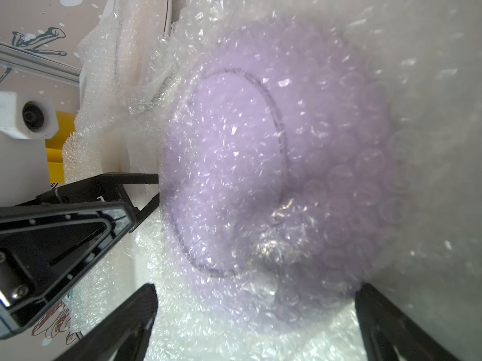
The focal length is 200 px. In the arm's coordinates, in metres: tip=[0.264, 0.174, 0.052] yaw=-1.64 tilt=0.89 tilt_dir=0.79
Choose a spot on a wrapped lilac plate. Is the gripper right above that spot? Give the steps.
Wrapped lilac plate: pixel (250, 171)
Going straight down, the gripper lands at: (279, 282)
Offset right in the image ≈ -0.011 m
Offset up in the image ≈ 0.054 m
Image right, in the arm's axes = (cos(yaw), sin(yaw)) = (cos(-1.64), sin(-1.64)) = (-0.069, -0.998)
Image up, in the arm's axes = (-sin(yaw), cos(yaw)) = (0.998, -0.069)
Move = offset right × image right + offset up × image up = -0.011 × (-0.069, -0.998) + 0.054 × (0.998, -0.069) = (0.055, 0.007) m
Goal = tip + move = (0.264, 0.174) + (0.055, 0.007) = (0.319, 0.181) m
Distance to move = √(0.055² + 0.007²) = 0.055 m
Lined up (within 0.02 m)? 0.055 ≥ 0.02, so no
